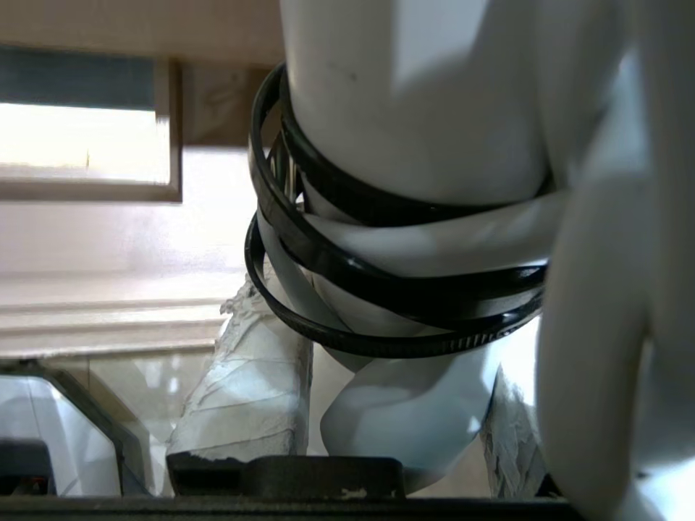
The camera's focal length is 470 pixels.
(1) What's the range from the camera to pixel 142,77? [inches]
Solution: 25.6 inches
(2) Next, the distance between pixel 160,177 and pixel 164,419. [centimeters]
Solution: 55.4 centimeters
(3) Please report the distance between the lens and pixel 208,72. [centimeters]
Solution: 67.7 centimeters
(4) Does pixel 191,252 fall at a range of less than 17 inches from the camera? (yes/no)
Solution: no
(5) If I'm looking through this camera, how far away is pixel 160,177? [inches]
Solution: 22.1 inches
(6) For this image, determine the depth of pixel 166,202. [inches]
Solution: 26.2 inches
